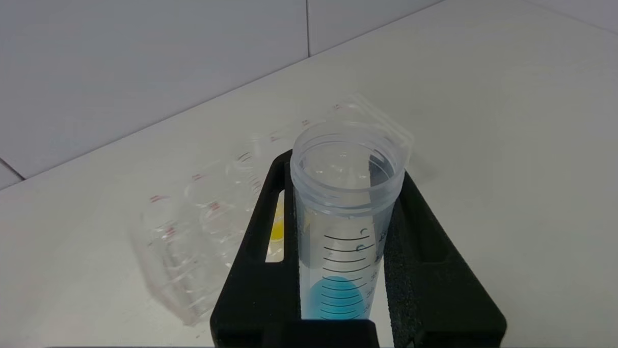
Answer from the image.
Input: Could you figure out which of the spot at 95,201 and the spot at 398,113 is farther away?
Output: the spot at 398,113
Input: Could you figure out which of the spot at 242,98 and the spot at 20,112 is farther away?
Output: the spot at 242,98
Input: Could you figure out which of the spot at 19,296 and the spot at 544,125 is farther away?
Output: the spot at 544,125
Input: What's the camera's distance to the spot at 528,76?
Output: 0.468 meters
Input: In the actual world, the spot at 95,201 is how far from the spot at 544,125?
Output: 0.535 meters
